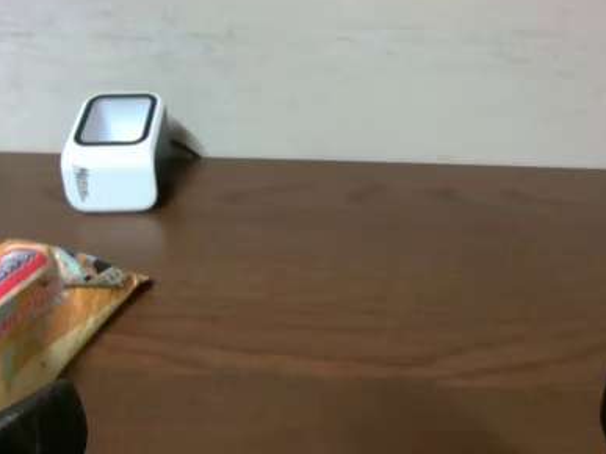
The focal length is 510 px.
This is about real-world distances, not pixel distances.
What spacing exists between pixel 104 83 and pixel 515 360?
520 mm

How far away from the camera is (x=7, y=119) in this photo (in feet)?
2.07

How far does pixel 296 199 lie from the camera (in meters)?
0.53

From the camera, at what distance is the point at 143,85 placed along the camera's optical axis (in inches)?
23.25

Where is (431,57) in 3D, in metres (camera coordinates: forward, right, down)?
(0.540, 0.138, -0.182)

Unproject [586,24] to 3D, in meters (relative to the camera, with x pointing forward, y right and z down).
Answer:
(0.507, 0.292, -0.209)

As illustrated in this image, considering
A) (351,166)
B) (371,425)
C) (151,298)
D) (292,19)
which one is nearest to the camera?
(371,425)

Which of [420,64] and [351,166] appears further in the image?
[351,166]

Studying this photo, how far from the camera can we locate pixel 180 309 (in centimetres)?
37.8

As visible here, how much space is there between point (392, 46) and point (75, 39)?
346 mm

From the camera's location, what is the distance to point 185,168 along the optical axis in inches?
23.57

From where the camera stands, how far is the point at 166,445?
279 mm

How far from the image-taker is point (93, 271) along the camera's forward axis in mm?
359

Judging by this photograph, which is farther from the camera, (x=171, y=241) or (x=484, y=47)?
(x=484, y=47)

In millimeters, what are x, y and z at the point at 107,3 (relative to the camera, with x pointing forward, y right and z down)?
(551, -206, -236)

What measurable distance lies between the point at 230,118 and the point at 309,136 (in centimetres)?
9.4

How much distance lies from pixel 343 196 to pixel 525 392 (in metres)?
0.28

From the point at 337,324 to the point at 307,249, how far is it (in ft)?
0.33

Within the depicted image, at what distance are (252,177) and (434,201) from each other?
20.1 centimetres

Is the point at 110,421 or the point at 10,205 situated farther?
the point at 10,205

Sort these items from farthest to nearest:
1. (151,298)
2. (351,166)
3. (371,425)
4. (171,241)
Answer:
(351,166), (171,241), (151,298), (371,425)

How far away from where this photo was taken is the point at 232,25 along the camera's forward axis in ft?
1.79

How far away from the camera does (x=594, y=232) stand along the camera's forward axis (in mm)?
459
